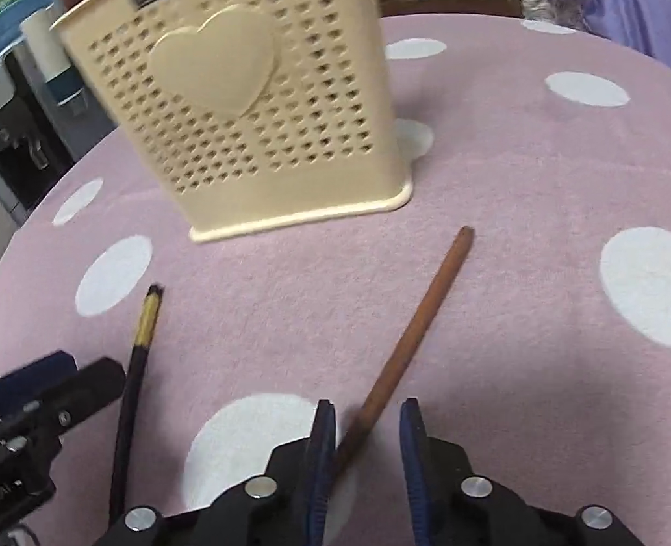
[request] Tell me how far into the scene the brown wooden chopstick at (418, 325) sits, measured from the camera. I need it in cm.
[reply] Roughly 15.5 cm.
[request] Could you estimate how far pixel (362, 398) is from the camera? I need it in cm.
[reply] Roughly 14.1 cm.
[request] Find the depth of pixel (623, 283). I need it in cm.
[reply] Roughly 13.9 cm.
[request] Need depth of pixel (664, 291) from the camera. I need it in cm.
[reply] Roughly 13.0 cm.
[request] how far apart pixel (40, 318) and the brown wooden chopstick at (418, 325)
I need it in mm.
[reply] Roughly 278 mm.
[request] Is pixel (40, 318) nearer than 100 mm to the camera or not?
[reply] No.
